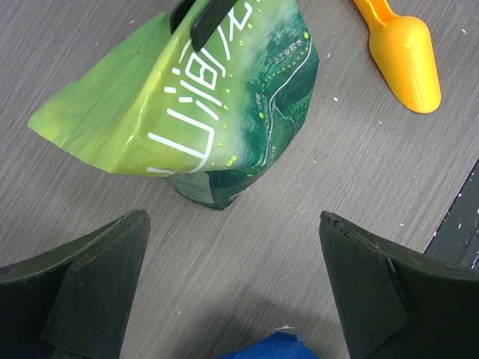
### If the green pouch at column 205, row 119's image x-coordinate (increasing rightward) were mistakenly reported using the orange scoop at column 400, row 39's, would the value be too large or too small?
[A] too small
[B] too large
B

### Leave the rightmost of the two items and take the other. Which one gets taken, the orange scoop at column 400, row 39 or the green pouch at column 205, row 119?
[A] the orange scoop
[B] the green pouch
B

